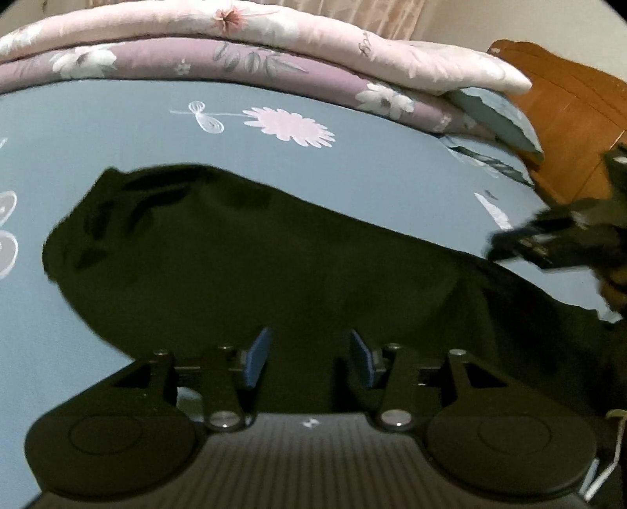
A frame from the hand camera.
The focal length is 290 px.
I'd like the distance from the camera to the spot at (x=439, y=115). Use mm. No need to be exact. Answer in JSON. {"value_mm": 689}
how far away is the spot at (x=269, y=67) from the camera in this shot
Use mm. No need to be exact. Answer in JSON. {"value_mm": 539}
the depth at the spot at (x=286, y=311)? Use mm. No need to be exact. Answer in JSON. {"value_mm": 173}
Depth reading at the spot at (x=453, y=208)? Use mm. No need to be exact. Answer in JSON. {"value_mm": 410}
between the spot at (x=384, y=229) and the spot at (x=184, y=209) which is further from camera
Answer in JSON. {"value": "spot at (x=384, y=229)"}
